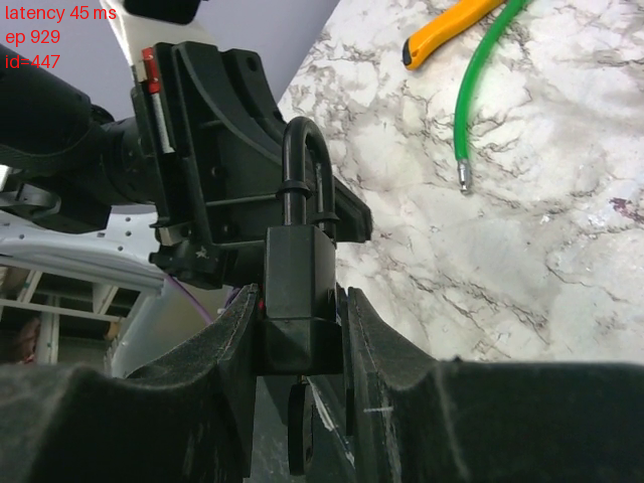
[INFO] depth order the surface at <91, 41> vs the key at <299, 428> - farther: surface at <91, 41>
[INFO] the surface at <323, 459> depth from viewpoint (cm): 38
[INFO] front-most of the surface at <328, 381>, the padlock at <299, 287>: padlock at <299, 287>
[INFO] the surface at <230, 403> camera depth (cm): 9
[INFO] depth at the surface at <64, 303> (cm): 244
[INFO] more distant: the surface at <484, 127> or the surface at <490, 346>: surface at <484, 127>
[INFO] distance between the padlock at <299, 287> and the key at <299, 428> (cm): 4
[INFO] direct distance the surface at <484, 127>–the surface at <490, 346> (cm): 19
